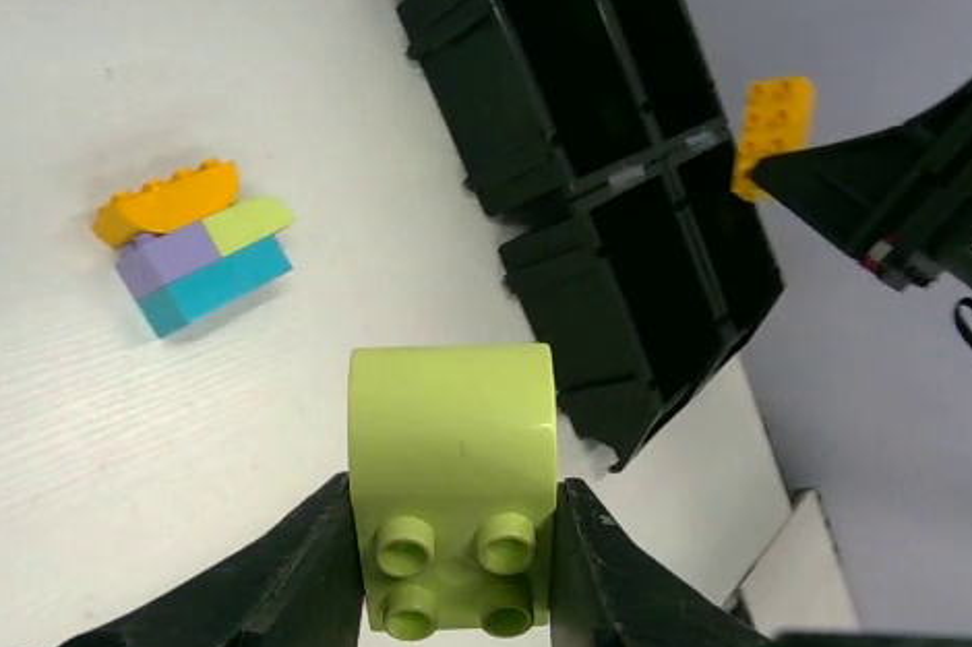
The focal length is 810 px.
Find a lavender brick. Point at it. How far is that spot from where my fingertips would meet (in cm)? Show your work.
Where the fingertips would meet: at (451, 495), depth ≈ 14.9 cm
Lavender brick: at (156, 261), depth ≈ 34.1 cm
Forward = object depth - fingertip depth = 34.1 - 14.9 = 19.2 cm
Right of the fingertips ≈ -13.2 cm
Down from the fingertips ≈ -7.7 cm
Total distance = √(forward² + right² + down²) = √(19.2² + (-13.2)² + (-7.7)²) = 24.5 cm
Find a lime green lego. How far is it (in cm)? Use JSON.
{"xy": [451, 422], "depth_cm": 11.9}
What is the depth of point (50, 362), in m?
0.335
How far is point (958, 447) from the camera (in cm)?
72.4
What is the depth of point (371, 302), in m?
0.461
